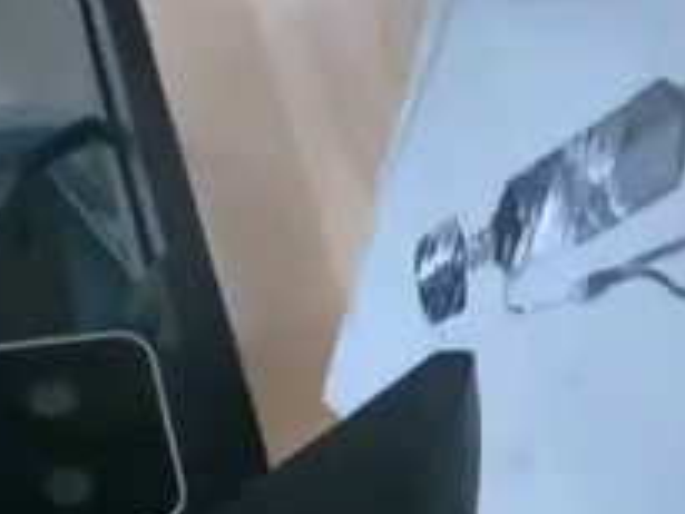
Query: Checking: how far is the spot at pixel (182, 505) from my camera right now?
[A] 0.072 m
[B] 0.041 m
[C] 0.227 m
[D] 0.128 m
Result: [C] 0.227 m
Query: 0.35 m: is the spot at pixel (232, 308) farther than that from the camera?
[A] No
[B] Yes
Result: [A] No
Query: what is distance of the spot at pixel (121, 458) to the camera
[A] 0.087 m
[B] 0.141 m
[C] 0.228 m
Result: [C] 0.228 m
